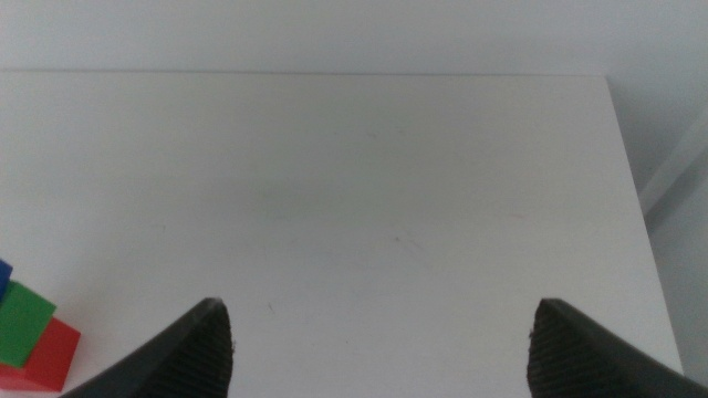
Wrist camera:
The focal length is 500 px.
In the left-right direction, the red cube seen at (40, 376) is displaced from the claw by 24 cm to the left.
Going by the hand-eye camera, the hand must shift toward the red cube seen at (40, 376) down.
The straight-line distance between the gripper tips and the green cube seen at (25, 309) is 33 cm.
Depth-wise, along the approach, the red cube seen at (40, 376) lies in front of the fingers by 21 cm.
